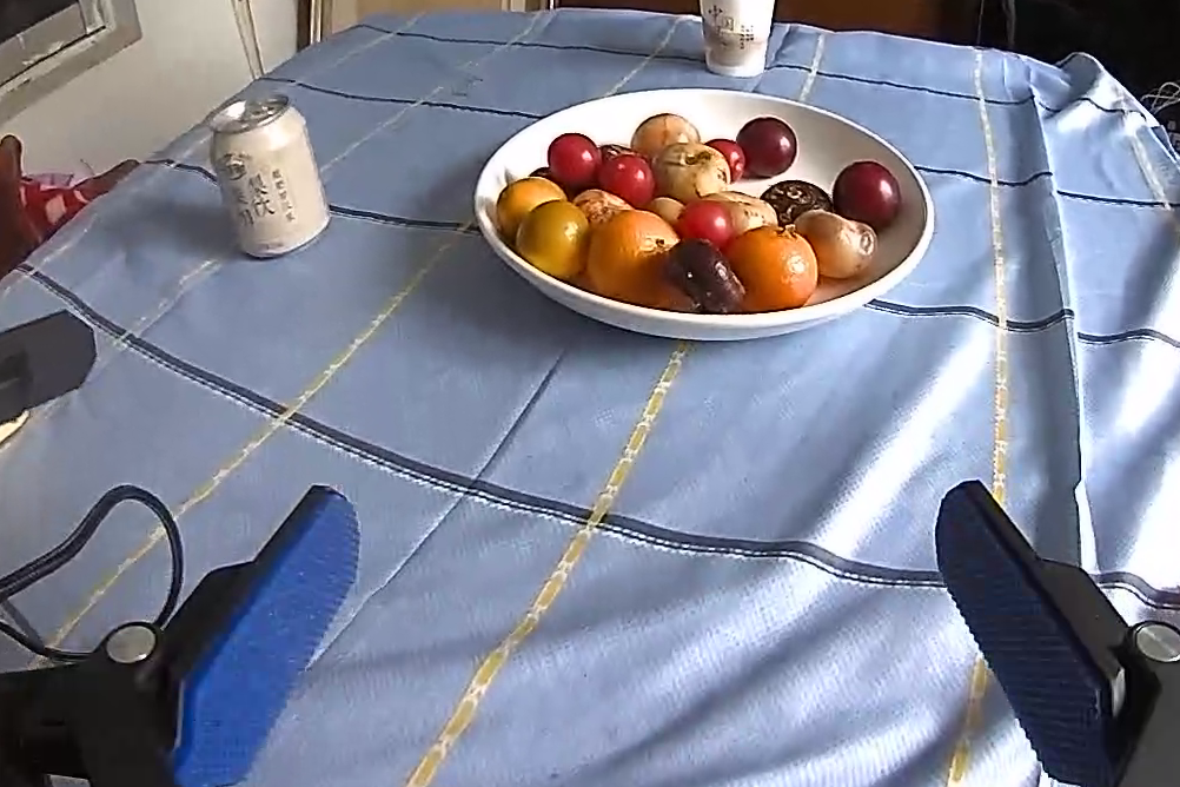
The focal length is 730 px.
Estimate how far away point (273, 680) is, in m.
0.074
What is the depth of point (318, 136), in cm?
55.2
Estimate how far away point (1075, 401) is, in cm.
29.2
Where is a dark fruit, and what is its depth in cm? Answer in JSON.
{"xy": [766, 140], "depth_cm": 44.3}
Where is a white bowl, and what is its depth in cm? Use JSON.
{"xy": [832, 140], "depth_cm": 46.9}
